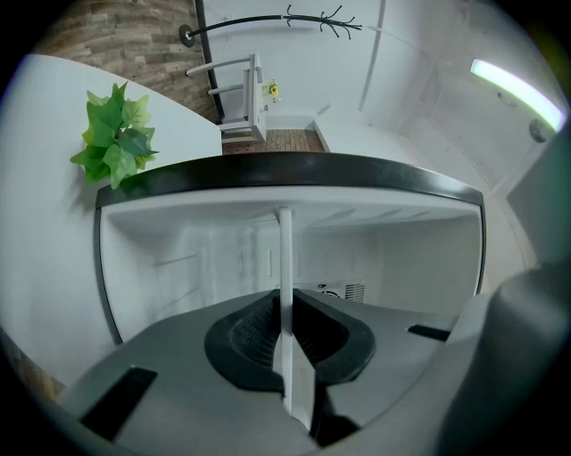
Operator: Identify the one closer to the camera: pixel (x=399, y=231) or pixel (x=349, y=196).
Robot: pixel (x=349, y=196)
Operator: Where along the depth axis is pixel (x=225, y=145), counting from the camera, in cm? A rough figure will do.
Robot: 143
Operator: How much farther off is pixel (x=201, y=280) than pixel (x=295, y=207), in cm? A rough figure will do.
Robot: 13
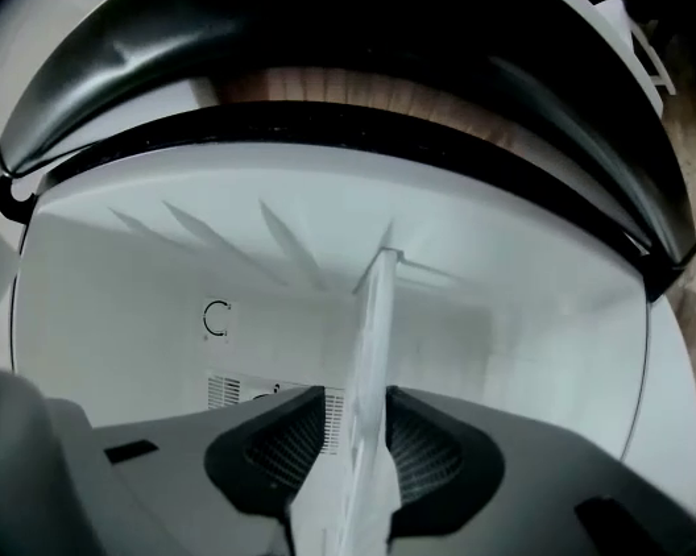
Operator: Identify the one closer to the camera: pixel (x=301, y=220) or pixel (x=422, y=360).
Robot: pixel (x=301, y=220)
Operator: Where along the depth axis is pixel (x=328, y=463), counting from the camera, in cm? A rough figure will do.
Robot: 20
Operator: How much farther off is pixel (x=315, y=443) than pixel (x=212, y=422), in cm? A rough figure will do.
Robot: 3
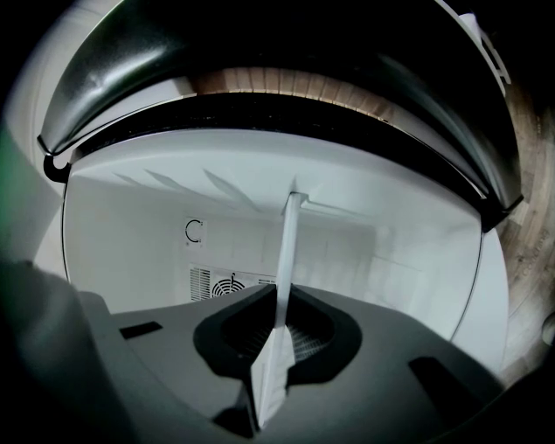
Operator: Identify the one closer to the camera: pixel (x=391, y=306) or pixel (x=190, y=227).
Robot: pixel (x=391, y=306)
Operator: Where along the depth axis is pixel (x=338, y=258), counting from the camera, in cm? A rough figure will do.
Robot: 23
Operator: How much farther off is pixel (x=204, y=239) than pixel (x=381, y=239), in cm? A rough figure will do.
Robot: 5
